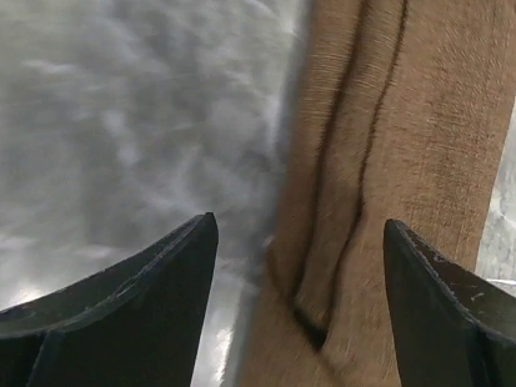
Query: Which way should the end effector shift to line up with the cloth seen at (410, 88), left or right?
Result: right
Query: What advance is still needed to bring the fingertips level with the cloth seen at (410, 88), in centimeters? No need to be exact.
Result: approximately 5 centimeters
